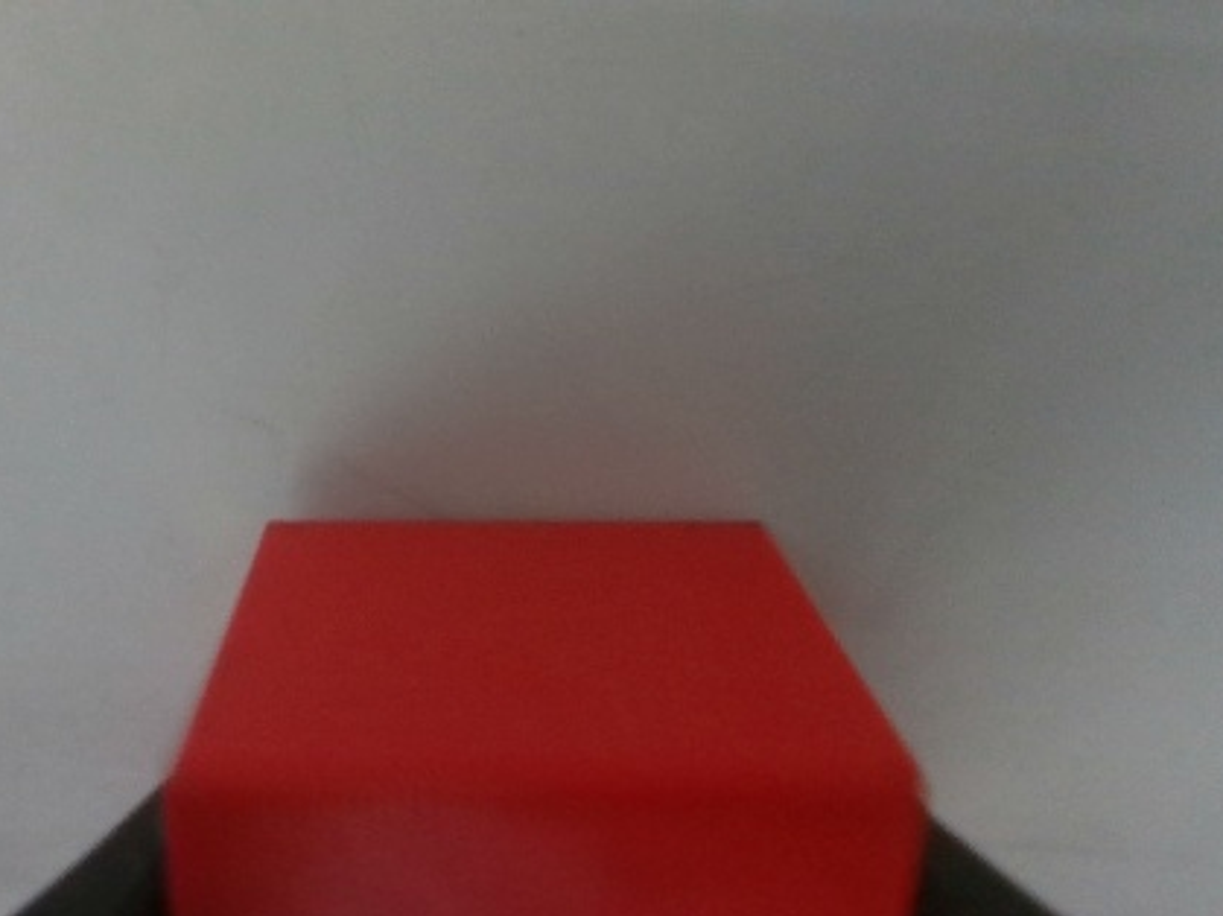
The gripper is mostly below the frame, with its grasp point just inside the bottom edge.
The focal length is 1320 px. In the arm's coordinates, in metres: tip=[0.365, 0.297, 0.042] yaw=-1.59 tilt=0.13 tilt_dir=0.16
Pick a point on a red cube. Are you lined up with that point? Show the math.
Red cube: at (535, 742)
Going straight down, the gripper lands at: (507, 781)
Error right in the image: about 0.001 m
Error up in the image: about 0.024 m
Image right, in the arm's axes = (cos(yaw), sin(yaw)) = (cos(-1.59), sin(-1.59)) = (-0.019, -1.000)
Image up, in the arm's axes = (-sin(yaw), cos(yaw)) = (1.000, -0.019)
Move = error right * image right + error up * image up = 0.001 * (-0.019, -1.000) + 0.024 * (1.000, -0.019) = (0.024, -0.001) m
Target = tip + move = (0.365, 0.297) + (0.024, -0.001) = (0.389, 0.296) m
Length of the move = sqrt(0.024^2 + (-0.001)^2) = 0.024 m
Lined up (within 0.02 m)? 0.024 >= 0.02, so no
